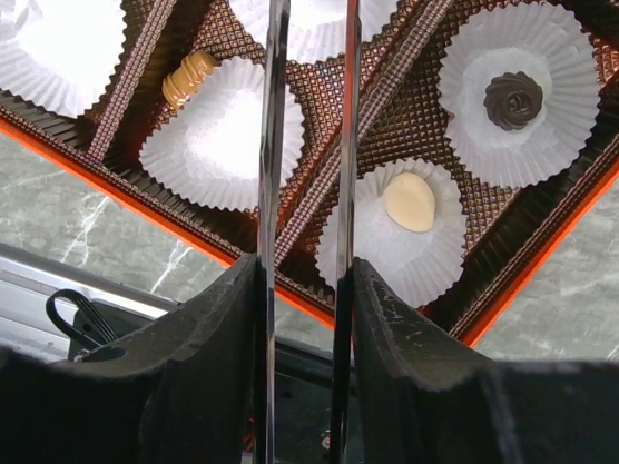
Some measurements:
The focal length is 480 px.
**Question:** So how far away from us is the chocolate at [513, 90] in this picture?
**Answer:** Around 9.4 in

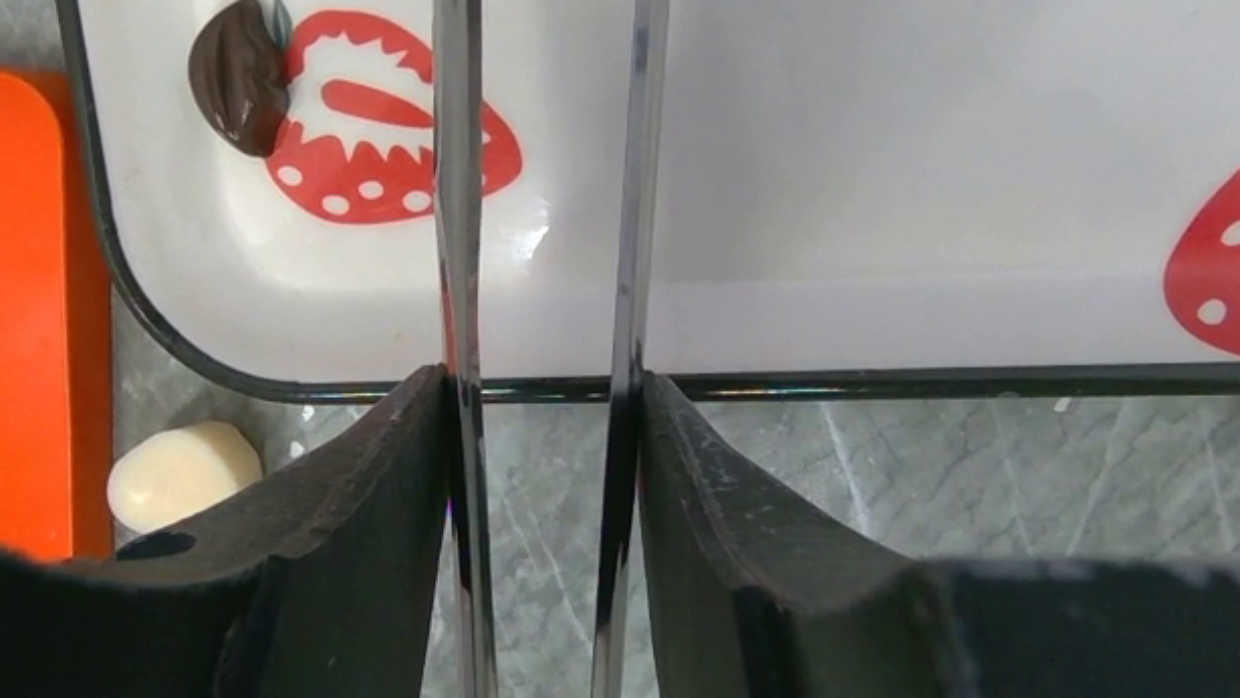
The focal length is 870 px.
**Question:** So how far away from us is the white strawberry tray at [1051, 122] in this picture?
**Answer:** Around 7.0 in

